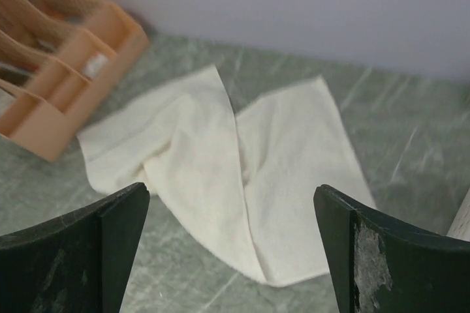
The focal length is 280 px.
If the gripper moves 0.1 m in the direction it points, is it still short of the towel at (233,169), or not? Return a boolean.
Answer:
True
